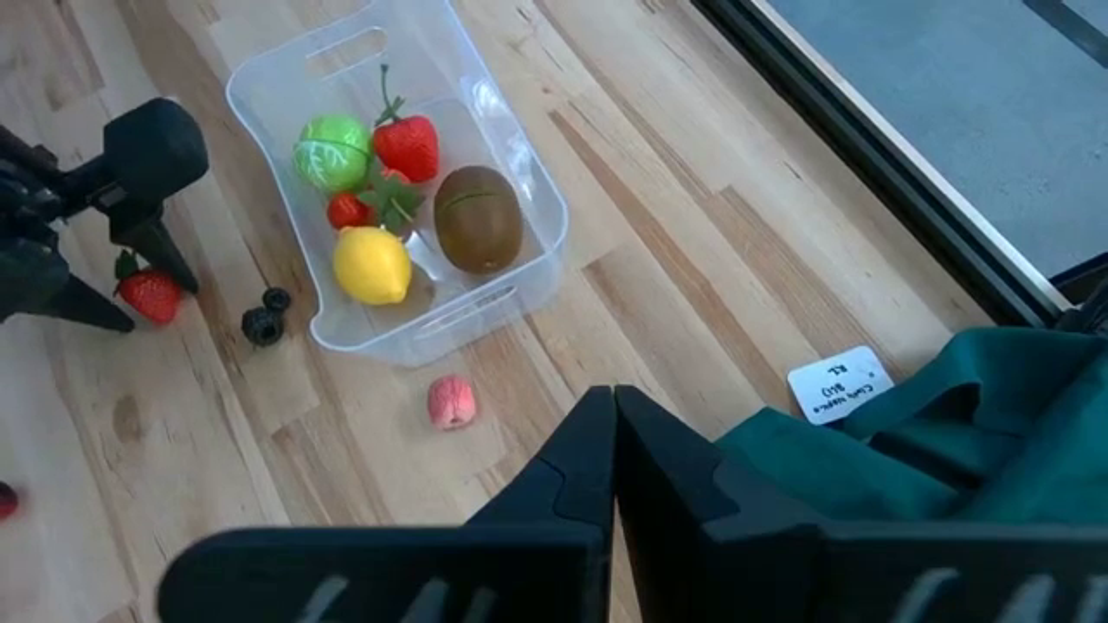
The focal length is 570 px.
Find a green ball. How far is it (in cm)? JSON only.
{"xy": [333, 151], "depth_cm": 35.5}
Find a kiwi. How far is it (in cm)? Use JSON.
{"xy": [476, 218], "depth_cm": 33.3}
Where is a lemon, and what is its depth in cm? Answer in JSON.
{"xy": [374, 265], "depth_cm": 33.7}
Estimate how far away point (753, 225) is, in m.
0.369
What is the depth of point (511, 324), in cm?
35.7
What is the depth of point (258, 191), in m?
0.402
